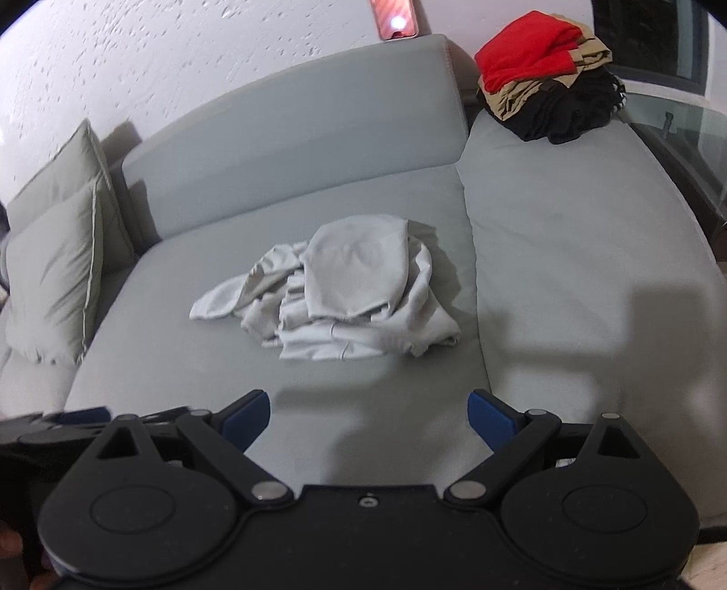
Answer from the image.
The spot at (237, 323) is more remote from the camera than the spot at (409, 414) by 0.15m.
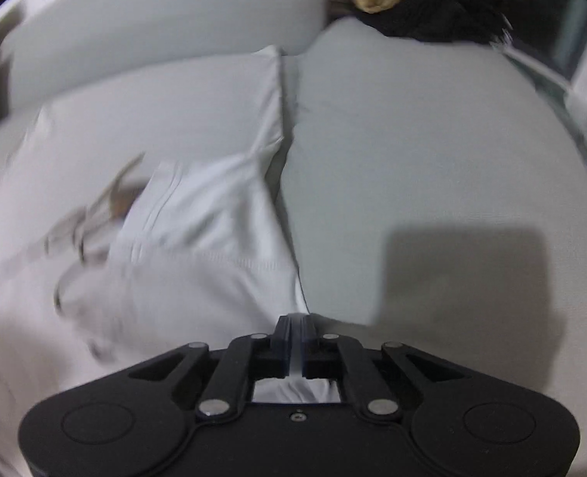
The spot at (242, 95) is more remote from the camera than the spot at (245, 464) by 0.26m.
